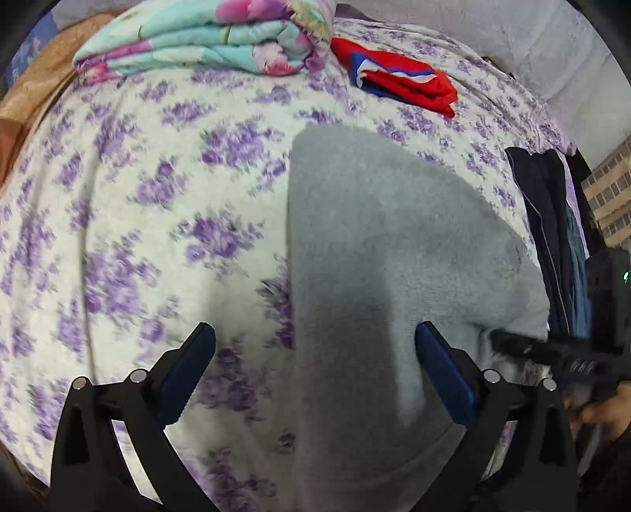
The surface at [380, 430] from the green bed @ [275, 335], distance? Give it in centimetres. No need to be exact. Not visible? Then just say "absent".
absent
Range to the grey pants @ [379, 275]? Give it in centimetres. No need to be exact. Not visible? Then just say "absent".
13
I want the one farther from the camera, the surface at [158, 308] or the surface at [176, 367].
surface at [158, 308]
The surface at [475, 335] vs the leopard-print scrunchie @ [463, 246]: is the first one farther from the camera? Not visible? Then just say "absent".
absent
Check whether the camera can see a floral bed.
yes
